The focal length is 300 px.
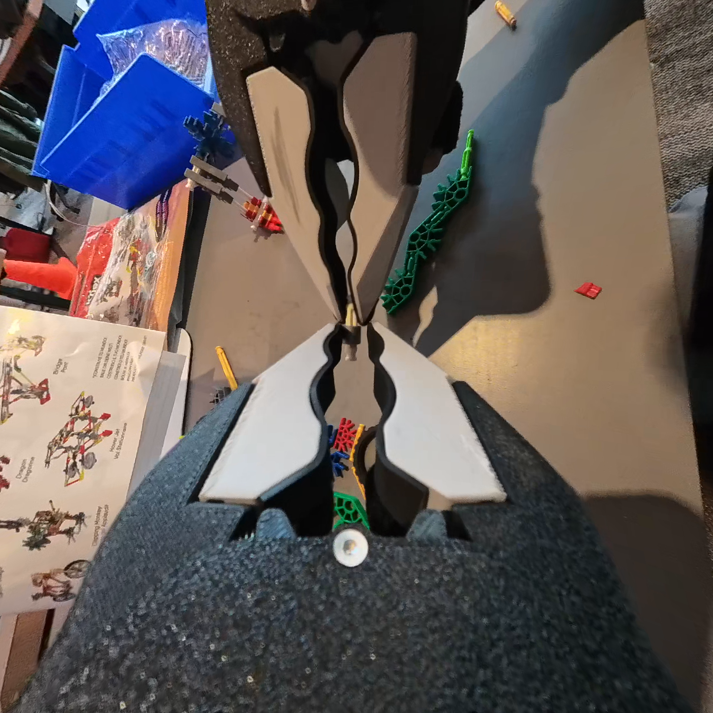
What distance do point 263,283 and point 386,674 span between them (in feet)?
0.932

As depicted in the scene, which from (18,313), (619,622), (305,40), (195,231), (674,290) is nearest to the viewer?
(619,622)

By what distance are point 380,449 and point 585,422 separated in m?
0.131

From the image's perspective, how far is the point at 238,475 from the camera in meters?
0.067

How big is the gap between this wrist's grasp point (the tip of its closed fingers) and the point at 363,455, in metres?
0.097

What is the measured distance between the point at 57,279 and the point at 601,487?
3.549 meters

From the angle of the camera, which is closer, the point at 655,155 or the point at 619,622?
the point at 619,622

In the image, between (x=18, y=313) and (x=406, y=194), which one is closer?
(x=406, y=194)

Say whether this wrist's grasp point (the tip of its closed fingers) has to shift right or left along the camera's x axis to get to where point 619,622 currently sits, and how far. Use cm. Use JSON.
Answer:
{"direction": "right", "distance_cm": 4.0}

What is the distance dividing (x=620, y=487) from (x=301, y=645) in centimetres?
16.2

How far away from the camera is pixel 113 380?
0.615ft

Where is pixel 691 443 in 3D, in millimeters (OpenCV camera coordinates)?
(144, 37, 129)

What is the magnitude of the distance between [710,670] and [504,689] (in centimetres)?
16.3

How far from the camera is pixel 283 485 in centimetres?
6.5

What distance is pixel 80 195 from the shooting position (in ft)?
9.170

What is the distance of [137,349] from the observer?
0.192 m

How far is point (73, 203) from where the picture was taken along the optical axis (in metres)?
2.863

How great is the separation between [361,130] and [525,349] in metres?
0.134

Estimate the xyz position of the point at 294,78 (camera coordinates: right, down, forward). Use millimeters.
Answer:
(-22, -100, 108)

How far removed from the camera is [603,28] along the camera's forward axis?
17.3 cm

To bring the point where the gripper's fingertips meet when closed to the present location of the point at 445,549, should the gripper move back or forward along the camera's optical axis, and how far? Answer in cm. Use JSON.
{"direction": "back", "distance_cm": 10.1}

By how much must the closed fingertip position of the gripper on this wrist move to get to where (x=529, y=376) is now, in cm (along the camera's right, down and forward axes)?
(9.4, 2.6, 1.1)

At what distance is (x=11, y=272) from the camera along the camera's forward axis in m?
2.257

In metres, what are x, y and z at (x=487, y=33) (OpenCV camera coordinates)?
(0.092, -0.226, 0.210)

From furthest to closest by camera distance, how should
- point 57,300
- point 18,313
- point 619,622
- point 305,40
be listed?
point 57,300 → point 18,313 → point 305,40 → point 619,622

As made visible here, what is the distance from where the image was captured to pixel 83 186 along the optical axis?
1.350 ft

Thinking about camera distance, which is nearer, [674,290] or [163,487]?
[163,487]
